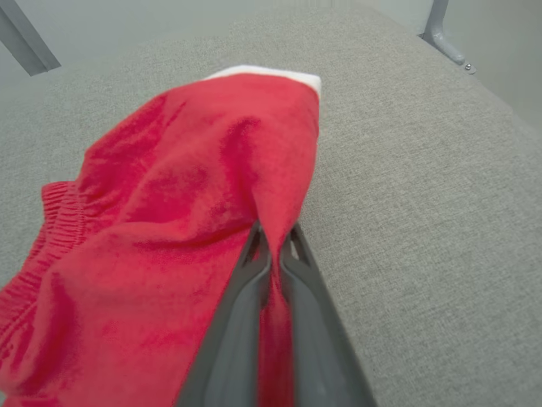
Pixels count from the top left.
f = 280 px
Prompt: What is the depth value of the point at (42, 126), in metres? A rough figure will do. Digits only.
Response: 0.24

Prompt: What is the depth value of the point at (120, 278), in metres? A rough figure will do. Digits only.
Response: 0.12

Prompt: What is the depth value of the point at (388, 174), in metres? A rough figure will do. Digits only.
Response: 0.19

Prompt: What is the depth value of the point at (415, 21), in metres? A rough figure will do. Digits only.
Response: 0.77

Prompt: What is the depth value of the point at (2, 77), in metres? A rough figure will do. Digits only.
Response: 0.55

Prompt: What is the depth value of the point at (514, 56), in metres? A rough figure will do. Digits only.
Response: 0.86

